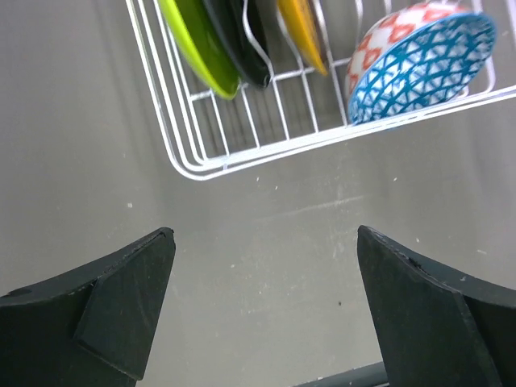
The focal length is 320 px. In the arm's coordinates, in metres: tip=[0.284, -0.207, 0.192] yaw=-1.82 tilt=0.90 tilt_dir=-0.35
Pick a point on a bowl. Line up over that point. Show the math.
Bowl: pixel (422, 54)
Going straight down, the gripper lands at: (245, 216)
Gap right in the picture ~ 0.126 m
Gap up in the picture ~ 0.124 m
Picture right, in the arm's axes = (cos(yaw), sin(yaw)) = (cos(-1.82), sin(-1.82)) = (-0.247, -0.969)
Picture up, in the arm's axes = (-sin(yaw), cos(yaw)) = (0.969, -0.247)
Move = gap right * picture right + gap up * picture up = 0.126 * (-0.247, -0.969) + 0.124 * (0.969, -0.247) = (0.089, -0.153) m
Goal = tip + move = (0.284, -0.207) + (0.089, -0.153) = (0.373, -0.360) m
Length of the move = sqrt(0.089**2 + (-0.153)**2) = 0.177 m
Already lined up (within 0.02 m)? 0.177 >= 0.02, so no
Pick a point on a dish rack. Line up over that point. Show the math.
Dish rack: pixel (215, 137)
Going straight down, the gripper lands at: (245, 216)
Gap right in the picture ~ -0.030 m
Gap up in the picture ~ 0.080 m
Picture right, in the arm's axes = (cos(yaw), sin(yaw)) = (cos(-1.82), sin(-1.82)) = (-0.247, -0.969)
Picture up, in the arm's axes = (-sin(yaw), cos(yaw)) = (0.969, -0.247)
Move = gap right * picture right + gap up * picture up = -0.030 * (-0.247, -0.969) + 0.080 * (0.969, -0.247) = (0.085, 0.009) m
Goal = tip + move = (0.284, -0.207) + (0.085, 0.009) = (0.369, -0.198) m
Length of the move = sqrt(0.085**2 + 0.009**2) = 0.085 m
Already lined up (within 0.02 m)? 0.085 >= 0.02, so no
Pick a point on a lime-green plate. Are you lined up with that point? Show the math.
Lime-green plate: pixel (187, 16)
Going straight down, the gripper lands at: (245, 216)
Gap right in the picture ~ -0.041 m
Gap up in the picture ~ 0.129 m
Picture right, in the arm's axes = (cos(yaw), sin(yaw)) = (cos(-1.82), sin(-1.82)) = (-0.247, -0.969)
Picture up, in the arm's axes = (-sin(yaw), cos(yaw)) = (0.969, -0.247)
Move = gap right * picture right + gap up * picture up = -0.041 * (-0.247, -0.969) + 0.129 * (0.969, -0.247) = (0.135, 0.008) m
Goal = tip + move = (0.284, -0.207) + (0.135, 0.008) = (0.419, -0.199) m
Length of the move = sqrt(0.135**2 + 0.008**2) = 0.135 m
Lined up (within 0.02 m)? 0.135 >= 0.02, so no
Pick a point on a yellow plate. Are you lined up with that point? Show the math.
Yellow plate: pixel (296, 12)
Going straight down, the gripper lands at: (245, 216)
Gap right in the picture ~ 0.032 m
Gap up in the picture ~ 0.151 m
Picture right, in the arm's axes = (cos(yaw), sin(yaw)) = (cos(-1.82), sin(-1.82)) = (-0.247, -0.969)
Picture up, in the arm's axes = (-sin(yaw), cos(yaw)) = (0.969, -0.247)
Move = gap right * picture right + gap up * picture up = 0.032 * (-0.247, -0.969) + 0.151 * (0.969, -0.247) = (0.138, -0.068) m
Goal = tip + move = (0.284, -0.207) + (0.138, -0.068) = (0.422, -0.275) m
Length of the move = sqrt(0.138**2 + (-0.068)**2) = 0.154 m
Lined up (within 0.02 m)? 0.154 >= 0.02, so no
